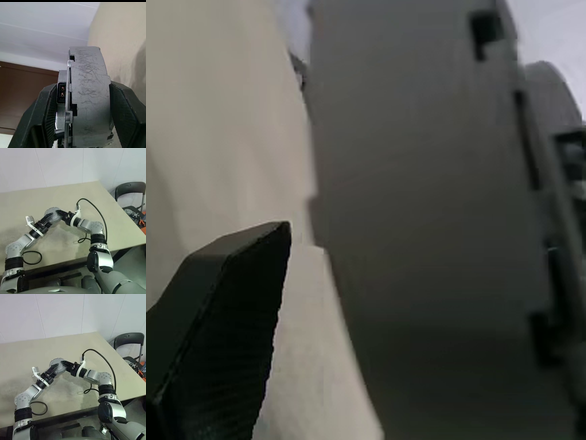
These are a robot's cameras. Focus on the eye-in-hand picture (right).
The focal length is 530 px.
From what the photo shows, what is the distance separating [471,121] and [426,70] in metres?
0.012

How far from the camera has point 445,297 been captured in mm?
77

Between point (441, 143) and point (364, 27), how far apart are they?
0.026m

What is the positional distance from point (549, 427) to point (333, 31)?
7.4 cm

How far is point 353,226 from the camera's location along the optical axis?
0.082 metres

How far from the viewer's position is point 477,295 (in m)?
0.076

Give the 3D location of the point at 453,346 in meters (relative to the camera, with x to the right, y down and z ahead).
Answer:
(0.013, 0.019, 0.077)

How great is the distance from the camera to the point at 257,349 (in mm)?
85

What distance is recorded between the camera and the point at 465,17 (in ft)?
0.273

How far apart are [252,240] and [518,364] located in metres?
0.046

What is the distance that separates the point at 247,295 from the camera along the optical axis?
81mm

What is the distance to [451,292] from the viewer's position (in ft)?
0.252

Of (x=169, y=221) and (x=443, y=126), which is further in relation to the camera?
(x=169, y=221)

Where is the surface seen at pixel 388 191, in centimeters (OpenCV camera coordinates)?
(0.4, -0.4, 8.0)

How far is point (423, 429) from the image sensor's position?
0.282 feet

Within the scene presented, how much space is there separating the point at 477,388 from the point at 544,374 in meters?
0.010

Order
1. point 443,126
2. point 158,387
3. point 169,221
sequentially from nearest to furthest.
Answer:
point 158,387 < point 443,126 < point 169,221

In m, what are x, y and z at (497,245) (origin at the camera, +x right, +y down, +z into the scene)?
(0.019, 0.004, 0.075)

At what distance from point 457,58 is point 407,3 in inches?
0.55

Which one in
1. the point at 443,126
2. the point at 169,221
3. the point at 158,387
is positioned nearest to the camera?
the point at 158,387

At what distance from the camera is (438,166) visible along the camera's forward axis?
3.09 inches

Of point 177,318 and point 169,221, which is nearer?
point 177,318
